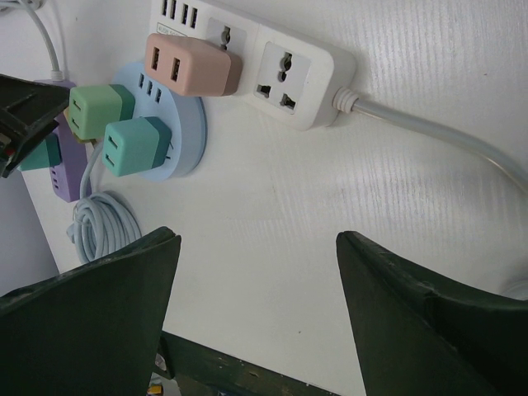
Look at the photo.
Query: Left or right: which way does the white power strip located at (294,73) travel to reach the teal plug located at (136,143) in this shot?
(1) left
(2) right
Result: 1
Query: If the fingers spread to 1 inch, is the teal plug located at (136,143) narrow enough for them?
(1) Yes
(2) No
Result: 2
Query: Select down or up: on screen, which way is the white power strip from the teal plug located at (136,143)?
(1) up
(2) down
Result: 1
Query: Where the green plug located at (97,106) currently is, that's where the teal plug located at (136,143) should go; what's the move in the camera's left/right, up/down and forward/back directions?
(1) 1.5 inches left, 1.3 inches down, 0.6 inches forward
(2) 1.5 inches right, 1.3 inches up, 0.6 inches forward
(3) 1.5 inches left, 1.3 inches up, 0.6 inches forward
(4) 1.5 inches right, 1.3 inches down, 0.6 inches forward
Result: 3
